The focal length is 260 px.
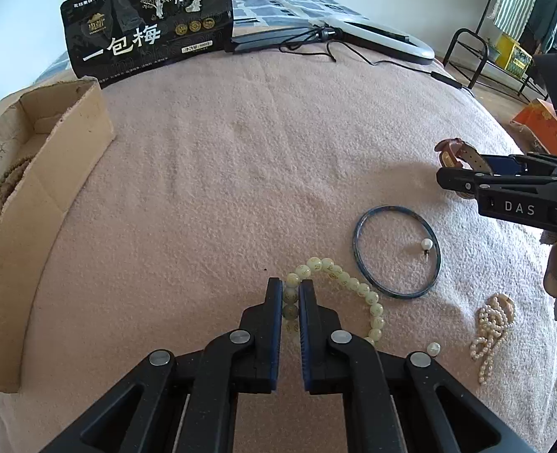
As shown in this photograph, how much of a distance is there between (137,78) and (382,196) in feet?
1.082

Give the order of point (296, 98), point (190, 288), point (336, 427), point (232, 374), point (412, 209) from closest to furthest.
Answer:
point (232, 374)
point (336, 427)
point (190, 288)
point (412, 209)
point (296, 98)

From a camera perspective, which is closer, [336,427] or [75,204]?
[336,427]

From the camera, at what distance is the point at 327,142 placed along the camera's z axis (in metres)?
0.212

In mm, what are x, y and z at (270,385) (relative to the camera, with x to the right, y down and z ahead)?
(-3, 47, 65)

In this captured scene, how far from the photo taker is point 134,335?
0.122 meters

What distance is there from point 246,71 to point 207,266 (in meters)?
0.247

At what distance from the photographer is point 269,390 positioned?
0.066 metres

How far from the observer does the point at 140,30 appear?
9.02 inches

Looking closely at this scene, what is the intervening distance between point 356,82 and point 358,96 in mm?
39

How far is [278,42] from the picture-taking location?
315 mm

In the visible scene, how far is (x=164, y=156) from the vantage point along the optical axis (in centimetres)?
19.1

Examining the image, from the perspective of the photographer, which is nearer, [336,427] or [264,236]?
[336,427]

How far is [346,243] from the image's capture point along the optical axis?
6.38 inches

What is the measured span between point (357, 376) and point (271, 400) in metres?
0.076

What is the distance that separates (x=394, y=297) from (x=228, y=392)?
0.121 metres

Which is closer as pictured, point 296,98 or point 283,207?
point 283,207

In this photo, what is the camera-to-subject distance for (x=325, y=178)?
0.192 m

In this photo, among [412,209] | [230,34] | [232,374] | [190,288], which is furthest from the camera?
[230,34]

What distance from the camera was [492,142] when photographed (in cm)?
25.9

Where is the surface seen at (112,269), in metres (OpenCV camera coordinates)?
(-0.107, 0.028, 0.140)

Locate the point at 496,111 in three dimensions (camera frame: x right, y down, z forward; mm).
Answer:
(1421, -742, 1097)

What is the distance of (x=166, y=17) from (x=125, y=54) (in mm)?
73
